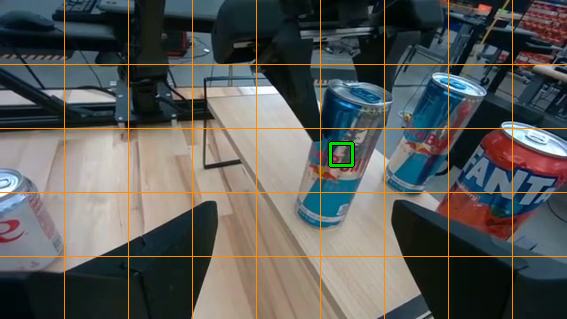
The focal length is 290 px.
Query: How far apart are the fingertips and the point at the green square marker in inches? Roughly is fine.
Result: 5
